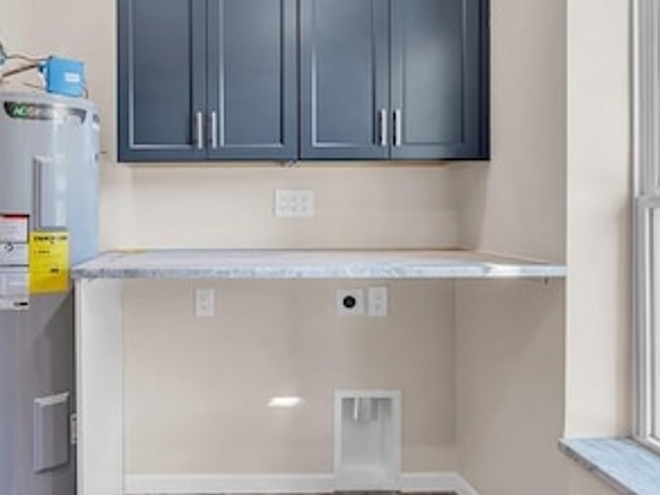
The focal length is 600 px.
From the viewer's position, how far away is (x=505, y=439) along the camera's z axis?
2.37 metres

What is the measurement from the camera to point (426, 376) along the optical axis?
2763mm

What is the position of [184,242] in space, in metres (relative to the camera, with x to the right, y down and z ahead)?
(-0.65, -0.02, 2.52)

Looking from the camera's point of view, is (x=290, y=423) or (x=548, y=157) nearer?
(x=548, y=157)

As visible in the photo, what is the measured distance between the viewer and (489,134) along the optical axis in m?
2.44

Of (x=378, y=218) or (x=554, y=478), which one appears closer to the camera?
(x=554, y=478)

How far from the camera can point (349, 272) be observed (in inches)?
73.7

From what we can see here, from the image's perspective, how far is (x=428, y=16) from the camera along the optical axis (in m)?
2.37

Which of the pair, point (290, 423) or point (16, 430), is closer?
point (16, 430)

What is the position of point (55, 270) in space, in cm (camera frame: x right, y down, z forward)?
(-94, 8, 189)

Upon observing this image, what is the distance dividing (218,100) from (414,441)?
1.69 meters

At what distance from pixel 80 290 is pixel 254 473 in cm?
132

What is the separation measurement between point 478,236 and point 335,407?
943mm

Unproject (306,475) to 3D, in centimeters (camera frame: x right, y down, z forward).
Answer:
(-13, 98, 266)

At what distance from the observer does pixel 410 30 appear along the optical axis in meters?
2.36

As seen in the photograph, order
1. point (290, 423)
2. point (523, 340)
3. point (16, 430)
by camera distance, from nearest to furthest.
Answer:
point (16, 430)
point (523, 340)
point (290, 423)

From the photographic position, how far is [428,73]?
2392 millimetres

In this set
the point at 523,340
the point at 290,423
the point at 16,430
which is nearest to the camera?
the point at 16,430

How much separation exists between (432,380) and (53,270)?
169cm

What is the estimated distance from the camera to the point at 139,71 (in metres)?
2.16

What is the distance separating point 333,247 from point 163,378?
3.06 ft

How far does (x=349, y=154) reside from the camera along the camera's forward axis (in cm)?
235

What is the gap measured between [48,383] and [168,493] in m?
0.88
